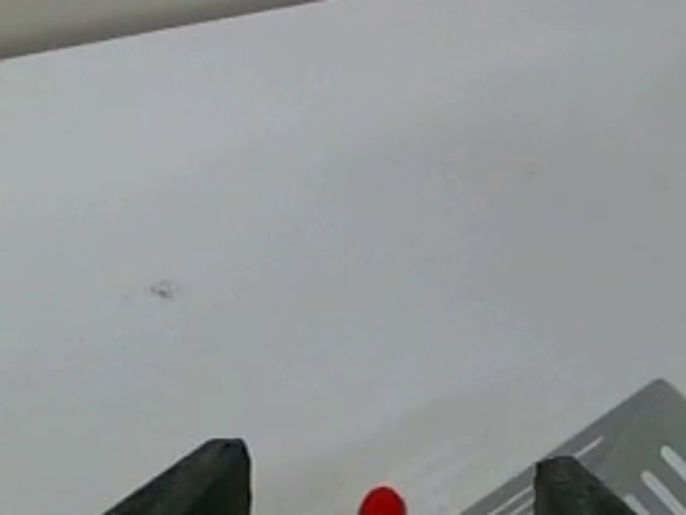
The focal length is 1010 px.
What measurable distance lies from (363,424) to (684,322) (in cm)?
15.6

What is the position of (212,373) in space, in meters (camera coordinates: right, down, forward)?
(-0.045, 0.041, 0.356)

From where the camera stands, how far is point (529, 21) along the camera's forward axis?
0.556 metres

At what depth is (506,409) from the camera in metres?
0.368

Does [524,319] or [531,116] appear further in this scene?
[531,116]

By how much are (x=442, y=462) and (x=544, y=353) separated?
72 millimetres

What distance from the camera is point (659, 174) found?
19.10 inches

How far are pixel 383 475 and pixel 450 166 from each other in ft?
0.556

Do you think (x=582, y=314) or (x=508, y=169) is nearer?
(x=582, y=314)

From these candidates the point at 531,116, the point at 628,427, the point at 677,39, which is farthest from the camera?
the point at 677,39

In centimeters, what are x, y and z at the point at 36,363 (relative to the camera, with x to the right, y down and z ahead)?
(-10.3, 3.6, 34.7)

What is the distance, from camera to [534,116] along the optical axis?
498 mm

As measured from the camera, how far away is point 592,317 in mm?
409

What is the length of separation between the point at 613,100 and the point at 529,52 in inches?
2.03

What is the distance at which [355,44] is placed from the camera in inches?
20.01

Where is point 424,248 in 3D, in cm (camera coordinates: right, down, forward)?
(3.4, -0.3, 41.9)

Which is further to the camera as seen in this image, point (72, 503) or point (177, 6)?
point (177, 6)

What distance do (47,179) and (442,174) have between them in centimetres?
16.7

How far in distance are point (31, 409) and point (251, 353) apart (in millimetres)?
77

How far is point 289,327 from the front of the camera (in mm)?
377

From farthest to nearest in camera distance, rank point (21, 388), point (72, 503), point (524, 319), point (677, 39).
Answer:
point (677, 39)
point (524, 319)
point (21, 388)
point (72, 503)

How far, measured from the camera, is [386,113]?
18.71 inches

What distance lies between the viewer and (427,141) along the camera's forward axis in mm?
468
